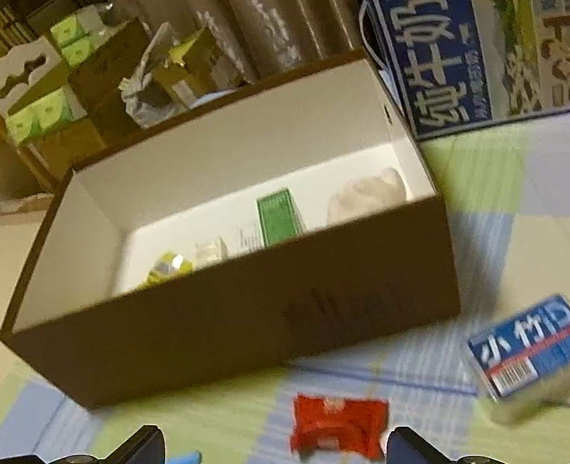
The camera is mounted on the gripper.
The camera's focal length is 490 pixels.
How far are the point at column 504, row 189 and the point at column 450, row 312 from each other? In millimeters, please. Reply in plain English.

Around 154 mm, point to point.

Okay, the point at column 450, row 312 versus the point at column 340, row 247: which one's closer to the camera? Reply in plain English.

That would be the point at column 340, row 247.

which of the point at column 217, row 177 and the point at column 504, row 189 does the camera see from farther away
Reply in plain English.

The point at column 217, row 177, it's more distant.

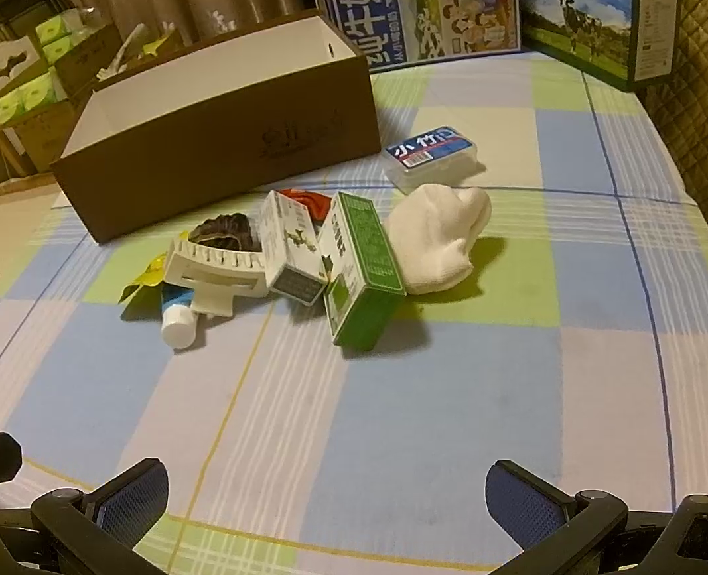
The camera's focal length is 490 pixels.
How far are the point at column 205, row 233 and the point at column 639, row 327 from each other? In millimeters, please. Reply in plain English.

Around 359 mm, point to point.

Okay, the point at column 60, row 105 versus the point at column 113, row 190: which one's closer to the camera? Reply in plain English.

That would be the point at column 113, row 190.

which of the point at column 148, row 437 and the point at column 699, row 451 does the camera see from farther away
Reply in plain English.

The point at column 148, row 437, it's more distant.

